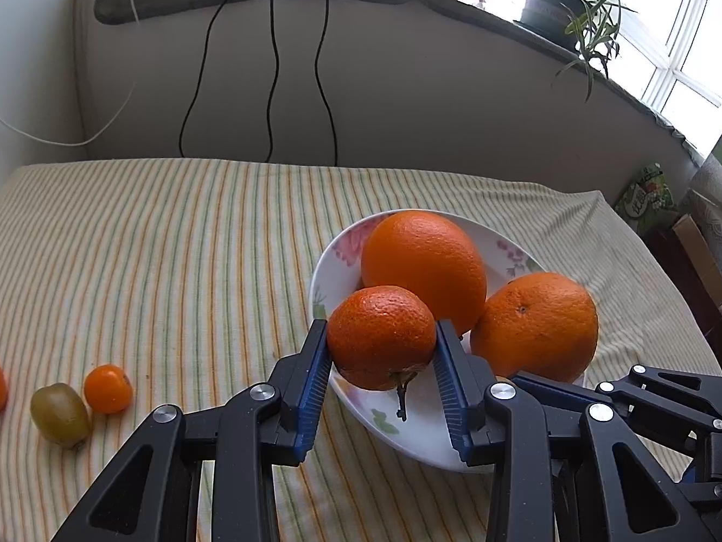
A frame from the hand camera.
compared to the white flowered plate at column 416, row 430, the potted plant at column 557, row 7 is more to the right in this shot.
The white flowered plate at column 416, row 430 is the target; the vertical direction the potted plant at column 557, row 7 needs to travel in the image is down.
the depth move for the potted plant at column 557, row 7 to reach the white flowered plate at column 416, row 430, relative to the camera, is closer
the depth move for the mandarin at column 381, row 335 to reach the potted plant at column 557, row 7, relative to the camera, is farther
